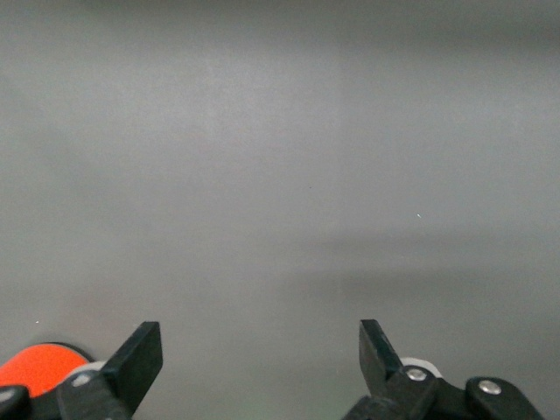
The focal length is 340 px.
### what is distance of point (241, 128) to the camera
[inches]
22

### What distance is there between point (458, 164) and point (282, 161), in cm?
29

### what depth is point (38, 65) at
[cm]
56

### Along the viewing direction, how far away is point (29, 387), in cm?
59

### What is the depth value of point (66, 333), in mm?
637

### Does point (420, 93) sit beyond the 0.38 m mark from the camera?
Yes

